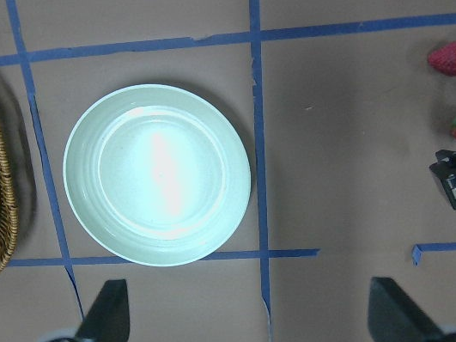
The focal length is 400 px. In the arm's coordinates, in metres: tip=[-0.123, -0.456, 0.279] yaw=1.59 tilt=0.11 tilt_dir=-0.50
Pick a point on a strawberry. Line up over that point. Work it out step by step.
Strawberry: pixel (453, 58)
Spot straight below the gripper: (250, 147)
Error right in the image ~ 0.183 m
Error up in the image ~ 0.085 m
Image right, in the arm's axes = (cos(yaw), sin(yaw)) = (cos(1.59), sin(1.59)) = (-0.019, 1.000)
Image up, in the arm's axes = (-sin(yaw), cos(yaw)) = (-1.000, -0.019)
Move = error right * image right + error up * image up = 0.183 * (-0.019, 1.000) + 0.085 * (-1.000, -0.019) = (-0.088, 0.181) m
New position = tip + move = (-0.123, -0.456) + (-0.088, 0.181) = (-0.211, -0.275) m
Length of the move = sqrt((-0.088)**2 + 0.181**2) = 0.201 m
Already lined up (within 0.02 m)? 0.201 >= 0.02, so no
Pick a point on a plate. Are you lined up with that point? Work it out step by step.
Plate: pixel (157, 169)
Spot straight below the gripper: (250, 147)
Error right in the image ~ -0.099 m
Error up in the image ~ -0.022 m
Image right, in the arm's axes = (cos(yaw), sin(yaw)) = (cos(1.59), sin(1.59)) = (-0.019, 1.000)
Image up, in the arm's axes = (-sin(yaw), cos(yaw)) = (-1.000, -0.019)
Move = error right * image right + error up * image up = -0.099 * (-0.019, 1.000) + (-0.022) * (-1.000, -0.019) = (0.024, -0.099) m
New position = tip + move = (-0.123, -0.456) + (0.024, -0.099) = (-0.099, -0.555) m
Length of the move = sqrt(0.024**2 + (-0.099)**2) = 0.102 m
Lined up (within 0.02 m)? 0.102 >= 0.02, so no
